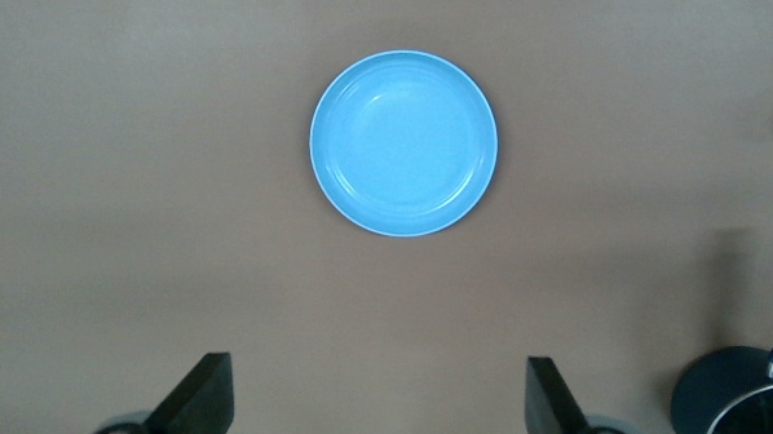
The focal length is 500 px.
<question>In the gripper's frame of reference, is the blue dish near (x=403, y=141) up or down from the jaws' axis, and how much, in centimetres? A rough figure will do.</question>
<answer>Up: 6 centimetres</answer>
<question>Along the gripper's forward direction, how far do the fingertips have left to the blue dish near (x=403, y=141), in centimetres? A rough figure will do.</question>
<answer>39 centimetres</answer>
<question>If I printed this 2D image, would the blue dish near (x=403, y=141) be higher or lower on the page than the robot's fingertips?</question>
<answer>Higher</answer>
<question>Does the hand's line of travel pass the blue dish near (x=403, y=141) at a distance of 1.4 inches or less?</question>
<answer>Nope</answer>
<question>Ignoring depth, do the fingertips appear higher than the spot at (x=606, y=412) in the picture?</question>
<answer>Yep</answer>
